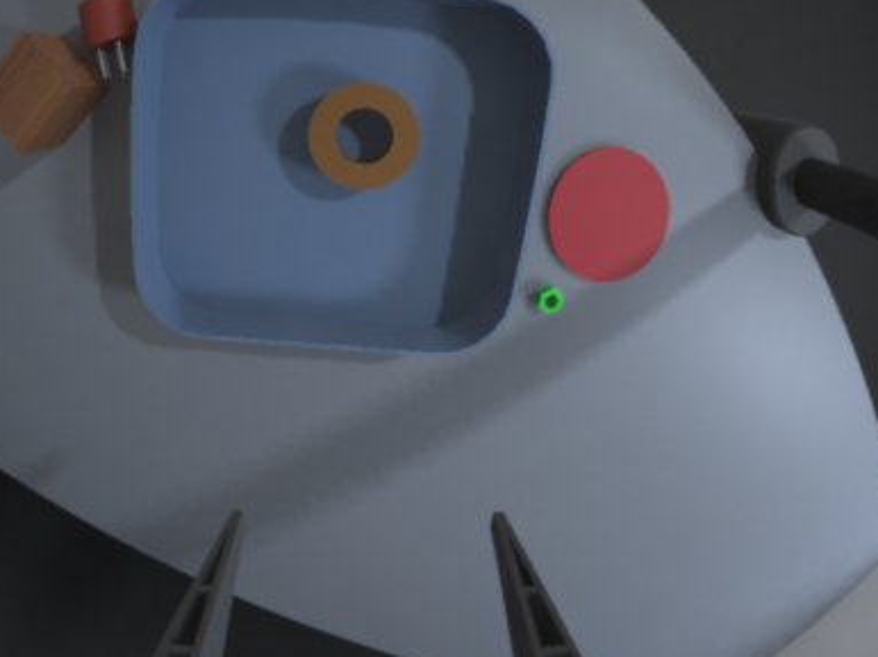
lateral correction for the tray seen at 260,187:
left
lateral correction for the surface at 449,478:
right
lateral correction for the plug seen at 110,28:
left
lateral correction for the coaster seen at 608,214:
right
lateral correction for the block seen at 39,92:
left
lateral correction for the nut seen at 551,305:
right
